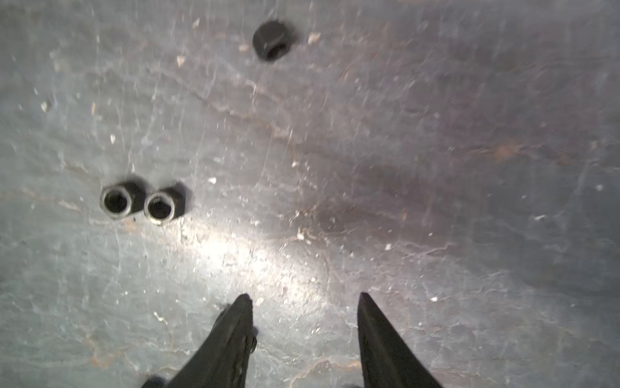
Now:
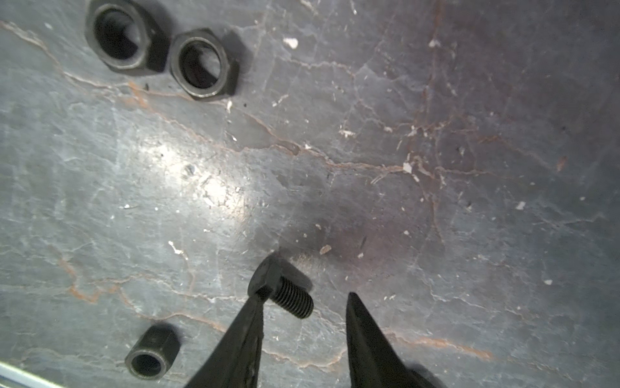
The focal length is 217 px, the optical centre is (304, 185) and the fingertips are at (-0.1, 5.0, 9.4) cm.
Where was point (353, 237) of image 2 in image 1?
[276, 288]
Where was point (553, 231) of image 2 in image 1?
[420, 260]
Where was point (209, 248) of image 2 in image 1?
[181, 313]
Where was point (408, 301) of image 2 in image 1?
[330, 332]
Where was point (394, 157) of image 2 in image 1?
[289, 231]
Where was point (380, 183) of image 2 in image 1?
[285, 249]
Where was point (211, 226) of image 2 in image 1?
[180, 297]
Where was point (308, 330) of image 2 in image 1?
[261, 367]
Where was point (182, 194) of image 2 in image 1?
[160, 279]
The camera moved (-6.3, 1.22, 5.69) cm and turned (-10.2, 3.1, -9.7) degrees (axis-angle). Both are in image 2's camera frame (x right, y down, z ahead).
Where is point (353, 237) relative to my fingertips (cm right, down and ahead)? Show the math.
Match in image 1: (276, 288)
Lens distortion: small
Corrected for the turn = (276, 288) rotated by (10.2, -3.1, 9.7) degrees = (253, 238)
Shift in x = 253 - 353 = -100 px
Pixels from centre = 253 - 304 = -51 px
Depth = (focal length * move right - pixels from centre * move ahead) / shift = (217 * (-6.3) - (-51) * 5.69) / (-100) = (-1367.1 - (-290.19)) / (-100) = -1076.91 / (-100) = 10.8 cm
Right of the camera: about 2.4 cm
Down from the camera: about 2.4 cm
Offset = (right, down, depth) - fingertips = (2.4, 2.4, 10.8) - (-0.1, 5.0, 9.4) = (2.5, -2.6, 1.4) cm
If I closed now, would that point be between the fingertips? no
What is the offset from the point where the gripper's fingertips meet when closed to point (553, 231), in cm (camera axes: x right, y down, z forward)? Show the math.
Match in image 1: (420, 260)
Lens distortion: small
Corrected for the turn = (420, 260) rotated by (10.2, -3.1, 9.7) degrees = (390, 234)
Shift in x = 390 - 553 = -163 px
Pixels from centre = 390 - 304 = 86 px
Depth = (focal length * move right - pixels from centre * move ahead) / shift = (217 * (-6.3) - 86 * 5.69) / (-163) = (-1367.1 - 489.34) / (-163) = -1856.44 / (-163) = 11.4 cm
Right of the camera = (x - centre x) * depth / focal length = (553 - 304) * 11.4 / 217 = 13.1 cm
Down from the camera = (y - centre y) * depth / focal length = (231 - 185) * 11.4 / 217 = 2.4 cm
Offset = (right, down, depth) - fingertips = (13.1, 2.4, 11.4) - (-0.1, 5.0, 9.4) = (13.2, -2.6, 2.0) cm
If I closed now, would that point be between the fingertips? no
